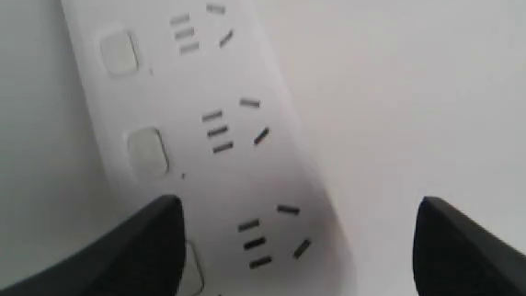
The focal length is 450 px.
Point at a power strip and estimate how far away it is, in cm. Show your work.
Location: (195, 121)
Edges: (102, 158), (290, 102)
Size in pixels = √((290 − 102)² + (158 − 102)²) = 196 px
Actual size ≈ 6.9 cm
Distance = focal length × actual size / size in pixels = 450 × 6.9 / 196 = 15.8 cm
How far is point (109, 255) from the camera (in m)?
0.085
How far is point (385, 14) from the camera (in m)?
0.204
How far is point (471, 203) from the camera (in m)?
0.184
